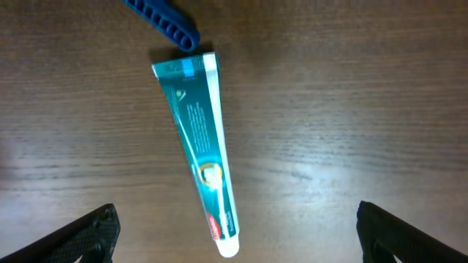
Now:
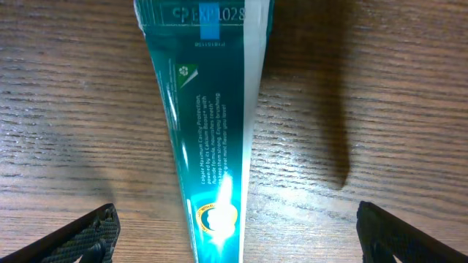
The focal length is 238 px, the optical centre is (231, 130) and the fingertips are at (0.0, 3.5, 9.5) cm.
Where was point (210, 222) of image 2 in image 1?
[206, 177]
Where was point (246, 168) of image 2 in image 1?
[222, 141]
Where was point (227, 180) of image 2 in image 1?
[211, 149]
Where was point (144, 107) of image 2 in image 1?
[163, 116]
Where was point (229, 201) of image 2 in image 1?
[216, 163]
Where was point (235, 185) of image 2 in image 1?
[217, 152]
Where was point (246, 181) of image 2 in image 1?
[223, 150]
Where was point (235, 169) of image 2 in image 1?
[214, 143]
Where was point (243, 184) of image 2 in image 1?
[222, 152]
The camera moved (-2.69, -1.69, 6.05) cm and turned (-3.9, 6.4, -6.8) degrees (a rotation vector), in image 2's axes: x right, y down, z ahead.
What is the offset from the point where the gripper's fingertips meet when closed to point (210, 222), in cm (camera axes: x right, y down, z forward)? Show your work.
Same point in image 1: (206, 177)
Lens distortion: small
With the camera's turn undone = (206, 177) rotated by (3.9, -6.4, 6.8) degrees = (175, 156)
Shift in y = 156 − 222 = -66 px
Pixels from centre = 156 − 130 = 26 px
Depth = (focal length × move down − pixels from centre × move ahead) ÷ shift = (238 × (-1.69) − 26 × 6.05) ÷ (-66) = (-402.22 − 157.3) ÷ (-66) = -559.52 ÷ (-66) = 8.5 cm
Right of the camera = (x − centre x) × depth ÷ focal length = (210 − 231) × 8.5 ÷ 238 = -0.8 cm
Down from the camera = (y − centre y) × depth ÷ focal length = (222 − 130) × 8.5 ÷ 238 = 3.3 cm
From the fingertips = (right, down, depth) − fingertips = (-0.8, 3.3, 8.5) − (0.0, 3.5, 9.5) = (-0.8, -0.2, -1.0) cm
Between the fingers? yes
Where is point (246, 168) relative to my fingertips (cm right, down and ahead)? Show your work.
Same point in image 1: (222, 141)
Lens distortion: small
With the camera's turn undone = (222, 141) rotated by (3.9, -6.4, 6.8) degrees = (195, 122)
Shift in x = 195 − 246 = -51 px
Pixels from centre = 195 − 231 = -36 px
Depth = (focal length × move right − pixels from centre × move ahead) ÷ shift = (238 × (-2.69) − (-36) × 6.05) ÷ (-51) = (-640.22 − (-217.8)) ÷ (-51) = -422.42 ÷ (-51) = 8.3 cm
Right of the camera = (x − centre x) × depth ÷ focal length = (246 − 231) × 8.3 ÷ 238 = 0.5 cm
Down from the camera = (y − centre y) × depth ÷ focal length = (168 − 130) × 8.3 ÷ 238 = 1.3 cm
From the fingertips = (right, down, depth) − fingertips = (0.5, 1.3, 8.3) − (0.0, 3.5, 9.5) = (0.5, -2.2, -1.2) cm
Between the fingers? no
